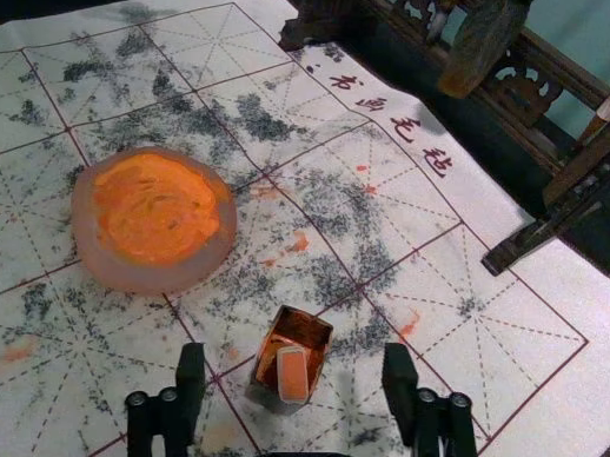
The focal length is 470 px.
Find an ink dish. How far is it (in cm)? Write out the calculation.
Pixel: (124, 273)
Endpoints: (72, 221), (236, 221)
Size in the image = 236 - 72 = 164 px
Physical size ≈ 9.3 cm
Depth = focal length · physical size / size in the image = 470 · 9.3 / 164 = 26.7 cm
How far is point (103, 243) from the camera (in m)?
0.254
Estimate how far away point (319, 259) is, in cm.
27.9
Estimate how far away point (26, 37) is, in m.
0.371
